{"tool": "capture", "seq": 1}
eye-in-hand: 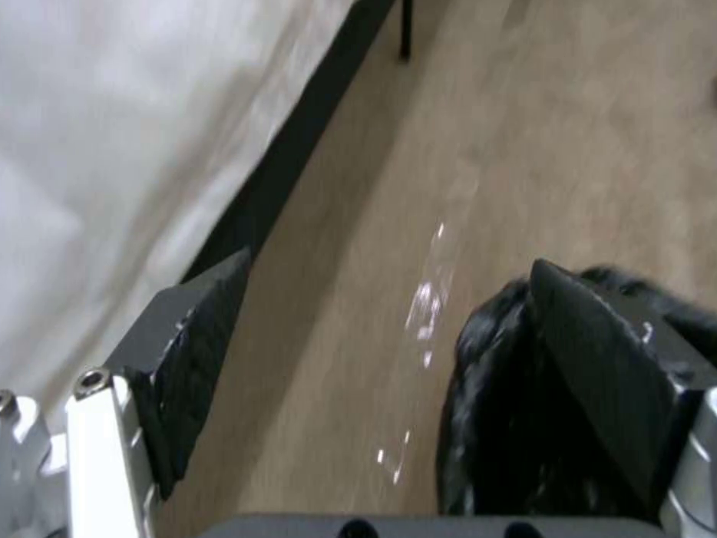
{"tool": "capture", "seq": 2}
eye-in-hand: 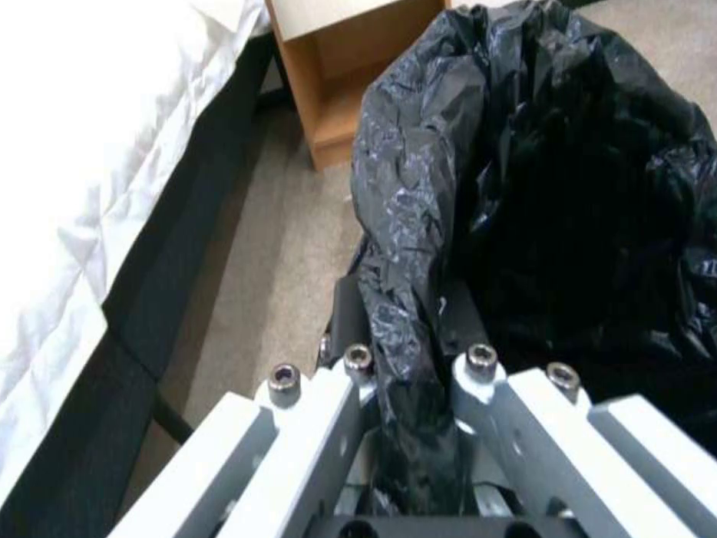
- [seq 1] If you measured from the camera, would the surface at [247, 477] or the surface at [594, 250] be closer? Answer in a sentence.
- The surface at [247, 477] is closest.
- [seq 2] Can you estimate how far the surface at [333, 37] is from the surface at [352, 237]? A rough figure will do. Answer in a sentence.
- It comes to 56cm.
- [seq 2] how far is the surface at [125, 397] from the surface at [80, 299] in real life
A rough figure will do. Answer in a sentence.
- I'd say 14cm.
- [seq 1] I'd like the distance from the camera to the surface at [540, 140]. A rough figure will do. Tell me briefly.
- 76cm or so.
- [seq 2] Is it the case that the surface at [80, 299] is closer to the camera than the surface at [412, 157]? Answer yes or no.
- no
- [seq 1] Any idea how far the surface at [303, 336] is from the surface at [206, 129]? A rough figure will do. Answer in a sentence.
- It comes to 40cm.
